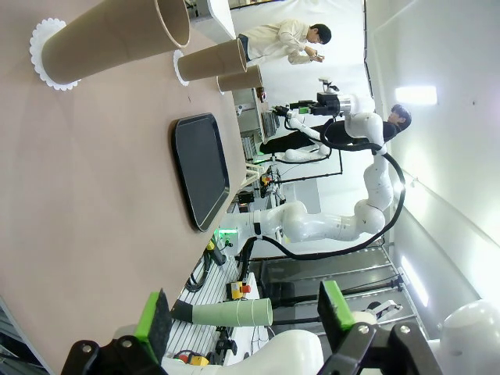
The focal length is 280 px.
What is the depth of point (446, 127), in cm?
196.1
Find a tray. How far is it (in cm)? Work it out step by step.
Location: (197, 144)
Opposite edges: (190, 117), (213, 219)
Size in the image = √((213 - 190)² + (219 - 117)²) = 105 px
Physical size ≈ 27.1 cm
Distance from the camera = focal length · physical size / size in the image = 280 · 27.1 / 105 = 72.3 cm
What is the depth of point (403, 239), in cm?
327.7
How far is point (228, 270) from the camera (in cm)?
126.2
